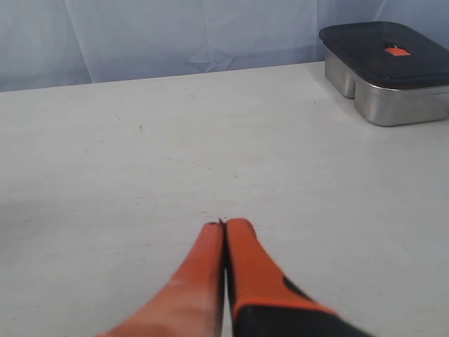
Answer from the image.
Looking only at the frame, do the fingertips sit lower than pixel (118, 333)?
No.

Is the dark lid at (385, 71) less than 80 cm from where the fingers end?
Yes.

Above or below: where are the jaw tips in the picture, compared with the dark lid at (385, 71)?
Below.

